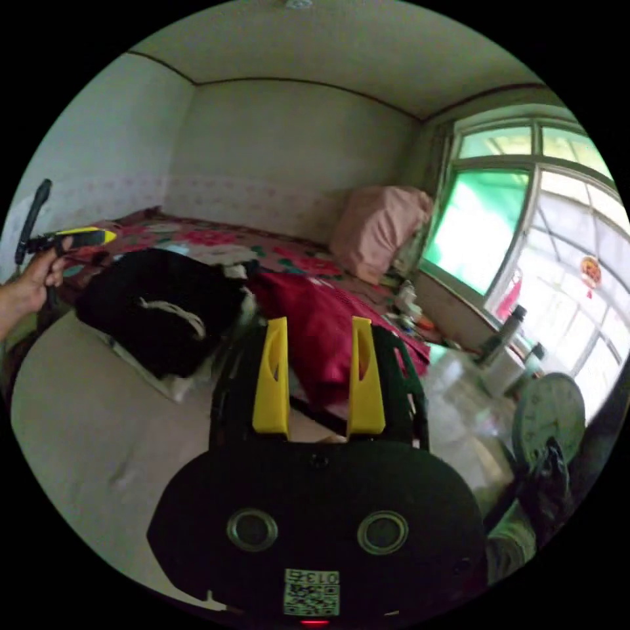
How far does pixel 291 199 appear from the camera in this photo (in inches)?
64.28

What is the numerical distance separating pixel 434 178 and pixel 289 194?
4.397 feet

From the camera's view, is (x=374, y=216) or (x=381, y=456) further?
(x=374, y=216)

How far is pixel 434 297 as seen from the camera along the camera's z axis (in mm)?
1127

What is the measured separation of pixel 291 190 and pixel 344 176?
0.543 m

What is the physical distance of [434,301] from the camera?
3.685ft

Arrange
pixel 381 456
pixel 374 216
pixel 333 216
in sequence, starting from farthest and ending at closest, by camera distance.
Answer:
pixel 333 216, pixel 374 216, pixel 381 456

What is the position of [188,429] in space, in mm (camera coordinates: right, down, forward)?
(-220, 187, 239)

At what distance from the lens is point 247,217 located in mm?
1687

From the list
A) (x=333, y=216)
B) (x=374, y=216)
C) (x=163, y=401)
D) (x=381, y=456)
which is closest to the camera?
(x=381, y=456)

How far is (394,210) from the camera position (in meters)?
1.192

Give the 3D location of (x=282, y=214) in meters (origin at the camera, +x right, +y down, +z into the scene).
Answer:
(-0.355, -1.070, 1.707)

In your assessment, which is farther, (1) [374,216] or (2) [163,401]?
(1) [374,216]

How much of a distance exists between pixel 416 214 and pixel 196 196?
2170 millimetres

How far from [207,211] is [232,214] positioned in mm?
304

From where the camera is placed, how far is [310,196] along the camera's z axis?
5.329 ft

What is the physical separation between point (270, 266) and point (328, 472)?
1.091 m

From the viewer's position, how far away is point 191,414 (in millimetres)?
262

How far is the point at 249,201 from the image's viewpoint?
160.4 centimetres

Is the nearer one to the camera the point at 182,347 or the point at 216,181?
the point at 182,347

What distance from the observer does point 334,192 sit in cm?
160.7

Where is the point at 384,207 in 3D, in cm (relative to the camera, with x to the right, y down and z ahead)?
(50.7, -84.2, 118.9)

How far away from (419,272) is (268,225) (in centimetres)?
150.6
